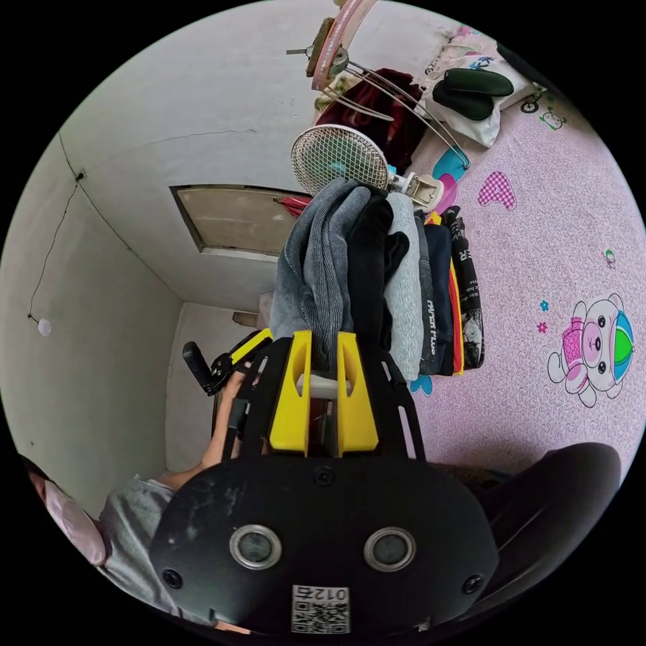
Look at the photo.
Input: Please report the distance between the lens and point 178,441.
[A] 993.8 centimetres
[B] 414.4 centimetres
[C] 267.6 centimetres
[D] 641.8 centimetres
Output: [C]
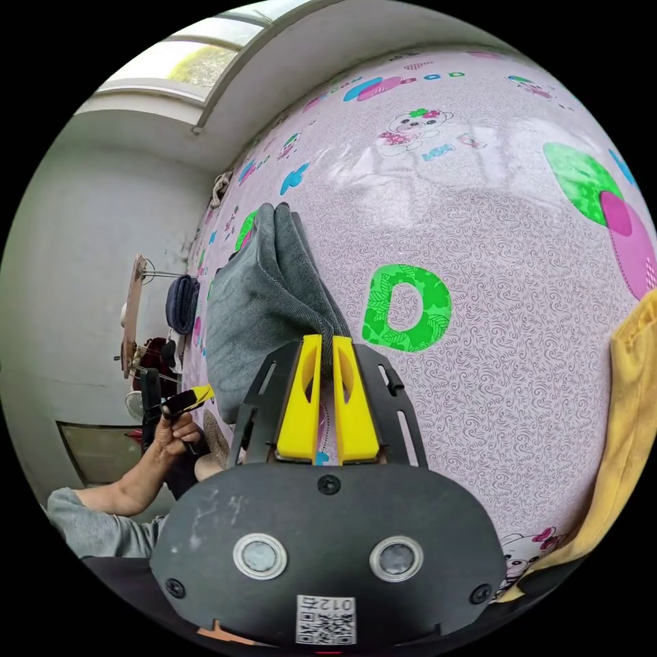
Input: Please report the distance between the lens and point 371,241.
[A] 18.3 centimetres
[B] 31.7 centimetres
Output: [A]
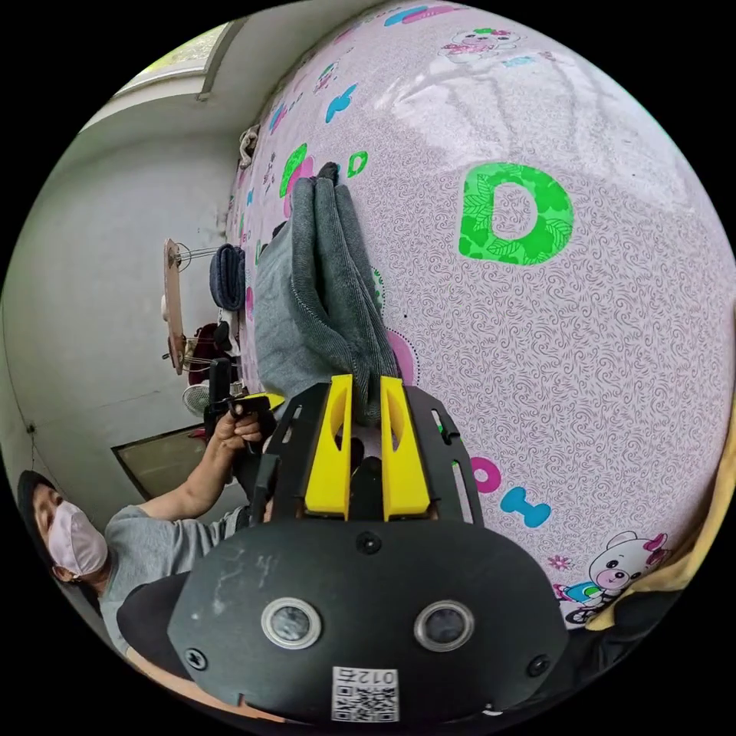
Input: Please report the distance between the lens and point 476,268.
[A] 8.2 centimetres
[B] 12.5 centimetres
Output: [B]
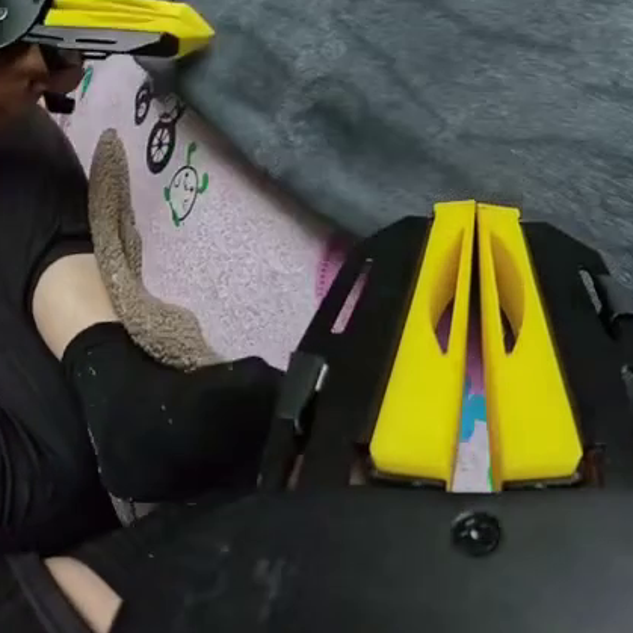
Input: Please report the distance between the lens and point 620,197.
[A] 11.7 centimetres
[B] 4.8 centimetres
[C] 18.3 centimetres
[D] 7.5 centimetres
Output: [A]
